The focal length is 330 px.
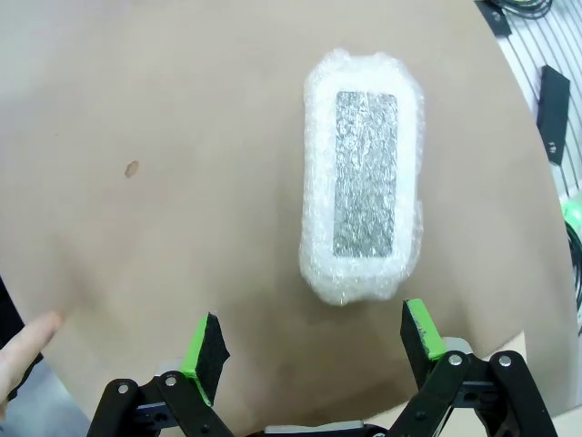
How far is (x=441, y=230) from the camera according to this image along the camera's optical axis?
0.264 metres

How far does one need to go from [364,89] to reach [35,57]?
33.4cm

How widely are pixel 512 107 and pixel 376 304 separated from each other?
22.4cm

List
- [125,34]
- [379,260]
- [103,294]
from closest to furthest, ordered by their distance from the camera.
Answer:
[379,260]
[125,34]
[103,294]

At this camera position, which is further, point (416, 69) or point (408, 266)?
point (416, 69)

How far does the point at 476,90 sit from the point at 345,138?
15.1 cm

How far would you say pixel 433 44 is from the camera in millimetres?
239

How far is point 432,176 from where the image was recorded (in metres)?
0.257

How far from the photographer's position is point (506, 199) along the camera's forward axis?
0.848ft

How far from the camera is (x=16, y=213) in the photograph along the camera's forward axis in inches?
10.53

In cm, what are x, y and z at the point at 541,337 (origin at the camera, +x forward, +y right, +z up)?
(28.1, 28.5, -13.0)

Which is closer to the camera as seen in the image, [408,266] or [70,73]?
[408,266]

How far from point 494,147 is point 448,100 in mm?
60

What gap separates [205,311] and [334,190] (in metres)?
0.158

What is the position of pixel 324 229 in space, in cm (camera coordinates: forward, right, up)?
(21.4, 2.2, -0.5)

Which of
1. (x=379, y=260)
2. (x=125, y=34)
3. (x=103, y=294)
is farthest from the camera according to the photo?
(x=103, y=294)

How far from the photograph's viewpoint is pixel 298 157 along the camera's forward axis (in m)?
0.256

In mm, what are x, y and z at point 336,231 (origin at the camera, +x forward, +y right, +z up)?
(214, 30, -6)

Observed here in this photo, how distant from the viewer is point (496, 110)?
247 millimetres

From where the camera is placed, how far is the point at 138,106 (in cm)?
25.1

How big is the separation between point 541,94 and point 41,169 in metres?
0.659

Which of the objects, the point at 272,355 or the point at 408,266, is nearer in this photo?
the point at 408,266

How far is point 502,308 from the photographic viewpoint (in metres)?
0.275
